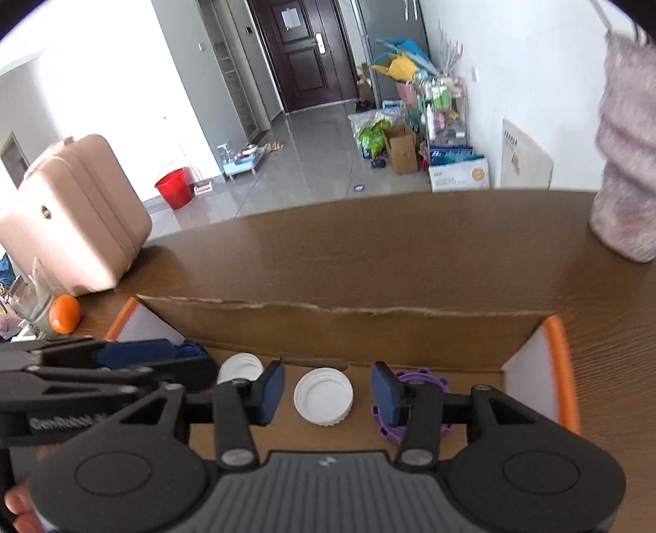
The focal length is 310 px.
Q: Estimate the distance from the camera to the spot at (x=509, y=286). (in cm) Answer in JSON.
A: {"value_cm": 24.1}
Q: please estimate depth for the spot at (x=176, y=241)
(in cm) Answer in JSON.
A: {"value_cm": 44.1}
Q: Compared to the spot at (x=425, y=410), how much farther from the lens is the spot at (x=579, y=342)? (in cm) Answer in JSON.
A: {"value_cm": 10.9}
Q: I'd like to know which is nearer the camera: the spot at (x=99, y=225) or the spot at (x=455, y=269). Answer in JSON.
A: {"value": "spot at (x=455, y=269)"}
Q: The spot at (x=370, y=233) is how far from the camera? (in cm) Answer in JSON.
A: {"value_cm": 33.3}
